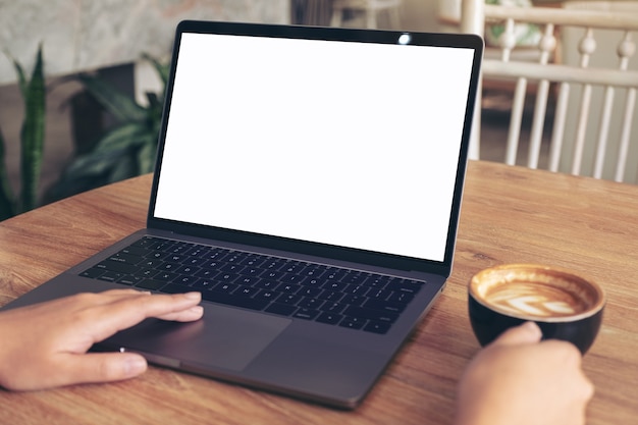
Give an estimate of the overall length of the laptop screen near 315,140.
27.5 cm

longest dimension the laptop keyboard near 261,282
28.1 cm

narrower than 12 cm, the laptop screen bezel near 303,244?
no

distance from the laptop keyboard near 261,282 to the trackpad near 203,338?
10.6 cm

